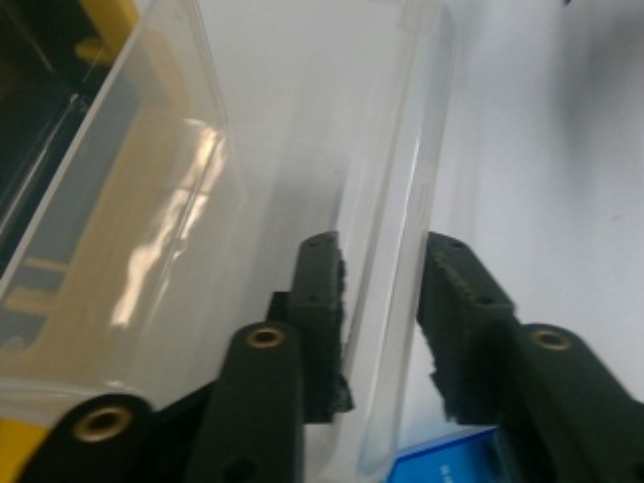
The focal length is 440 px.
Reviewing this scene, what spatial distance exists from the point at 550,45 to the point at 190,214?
217mm

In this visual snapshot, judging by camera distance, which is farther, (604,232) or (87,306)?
(604,232)

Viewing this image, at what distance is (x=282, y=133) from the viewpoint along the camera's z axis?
0.22 metres

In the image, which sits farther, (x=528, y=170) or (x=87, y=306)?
(x=528, y=170)

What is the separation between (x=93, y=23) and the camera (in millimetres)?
158

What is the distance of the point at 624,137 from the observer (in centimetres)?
21.9

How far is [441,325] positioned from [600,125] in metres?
0.20

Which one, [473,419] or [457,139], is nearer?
[473,419]

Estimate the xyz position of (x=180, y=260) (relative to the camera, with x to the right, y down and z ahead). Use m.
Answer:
(-0.063, 0.008, 0.198)

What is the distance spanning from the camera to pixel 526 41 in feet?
0.79

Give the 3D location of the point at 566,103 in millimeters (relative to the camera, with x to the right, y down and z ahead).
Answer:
(131, -74, 226)

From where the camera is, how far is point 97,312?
7.03 inches

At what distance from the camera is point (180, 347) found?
185mm

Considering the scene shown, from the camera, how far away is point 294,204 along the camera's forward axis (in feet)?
0.68

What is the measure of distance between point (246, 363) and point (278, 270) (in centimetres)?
12.9

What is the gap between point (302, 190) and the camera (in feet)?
0.69

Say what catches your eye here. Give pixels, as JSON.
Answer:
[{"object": "clear plastic drawer", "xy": [168, 202]}]

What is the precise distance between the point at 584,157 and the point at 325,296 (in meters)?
0.20
